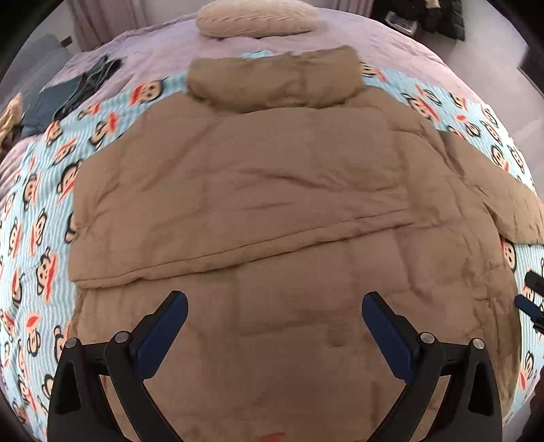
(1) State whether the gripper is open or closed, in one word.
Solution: Open
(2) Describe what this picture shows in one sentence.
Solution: A brown long-sleeved garment lies partly folded on a light blue striped cloth with an animal print, with two dark gripper fingers reaching in from the bottom of the view.
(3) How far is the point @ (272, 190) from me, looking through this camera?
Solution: approximately 6.5 inches
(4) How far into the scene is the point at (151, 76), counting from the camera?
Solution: approximately 12.0 inches
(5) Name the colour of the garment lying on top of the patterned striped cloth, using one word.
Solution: Brown
